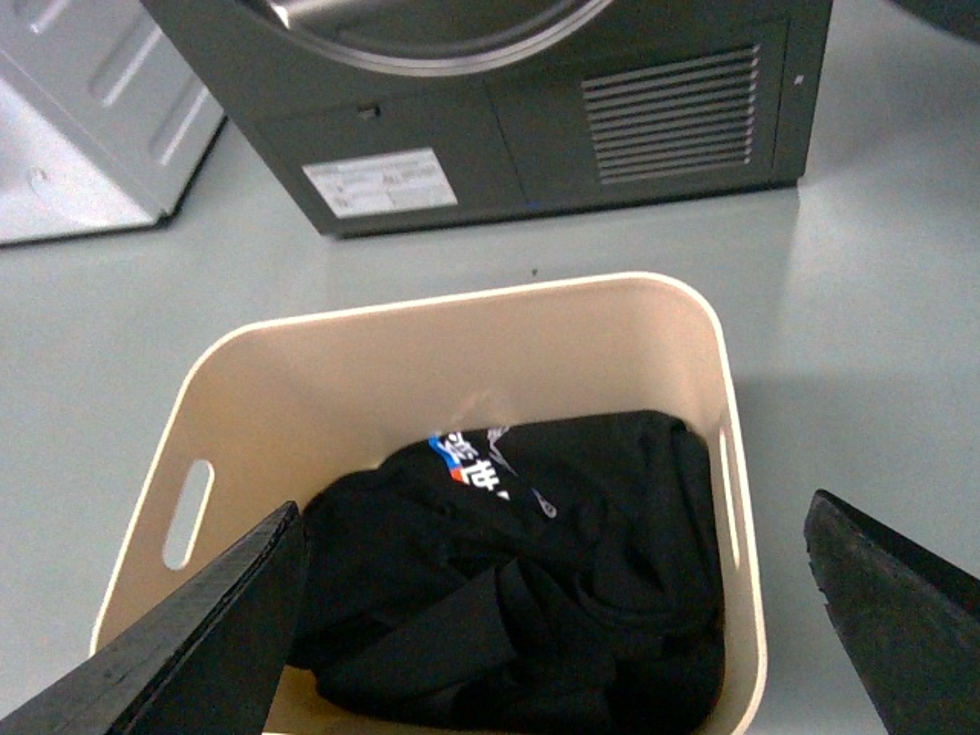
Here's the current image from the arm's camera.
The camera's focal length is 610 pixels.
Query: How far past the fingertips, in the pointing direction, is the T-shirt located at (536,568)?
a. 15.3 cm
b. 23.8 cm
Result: b
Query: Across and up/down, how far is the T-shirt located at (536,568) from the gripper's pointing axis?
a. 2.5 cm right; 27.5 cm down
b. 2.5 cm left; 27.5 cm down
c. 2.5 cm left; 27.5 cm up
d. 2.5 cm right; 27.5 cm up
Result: a
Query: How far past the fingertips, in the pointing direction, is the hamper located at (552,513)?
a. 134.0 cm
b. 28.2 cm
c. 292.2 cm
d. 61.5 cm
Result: b
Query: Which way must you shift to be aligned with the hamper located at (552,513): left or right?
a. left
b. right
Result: b
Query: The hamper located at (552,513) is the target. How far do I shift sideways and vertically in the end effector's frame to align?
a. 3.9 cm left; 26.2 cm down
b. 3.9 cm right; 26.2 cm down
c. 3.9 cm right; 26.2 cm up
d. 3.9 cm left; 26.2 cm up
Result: b
